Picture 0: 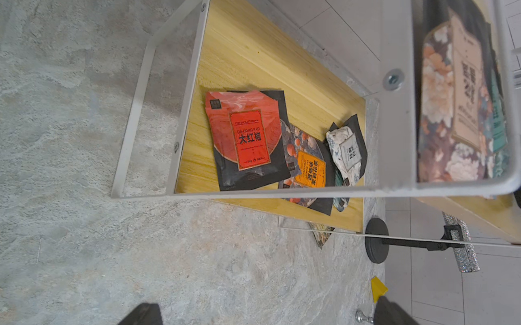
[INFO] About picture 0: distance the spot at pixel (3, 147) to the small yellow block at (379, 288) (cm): 75
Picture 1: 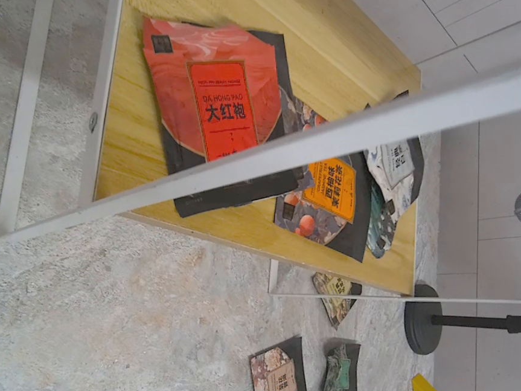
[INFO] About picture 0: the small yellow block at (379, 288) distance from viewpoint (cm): 68
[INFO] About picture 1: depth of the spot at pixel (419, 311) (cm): 66
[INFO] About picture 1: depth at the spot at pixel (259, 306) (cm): 44
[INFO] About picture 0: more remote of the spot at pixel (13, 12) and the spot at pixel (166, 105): spot at pixel (166, 105)
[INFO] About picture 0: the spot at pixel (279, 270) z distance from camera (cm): 49
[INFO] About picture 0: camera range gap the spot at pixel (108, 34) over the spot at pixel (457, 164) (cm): 25
